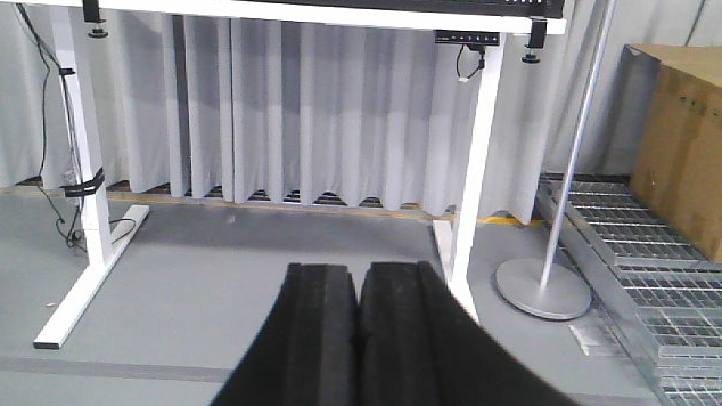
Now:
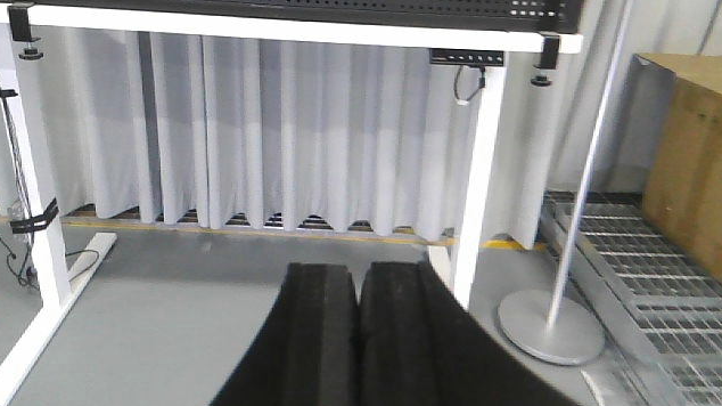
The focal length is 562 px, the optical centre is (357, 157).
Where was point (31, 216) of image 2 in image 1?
[82, 181]
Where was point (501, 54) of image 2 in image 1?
[496, 35]
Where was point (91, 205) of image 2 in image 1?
[126, 182]
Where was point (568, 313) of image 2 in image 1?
[560, 277]
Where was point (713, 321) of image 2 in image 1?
[688, 280]
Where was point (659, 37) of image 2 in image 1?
[650, 30]
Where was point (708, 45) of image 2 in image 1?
[694, 37]
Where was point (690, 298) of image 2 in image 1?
[668, 260]
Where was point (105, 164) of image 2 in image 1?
[140, 143]
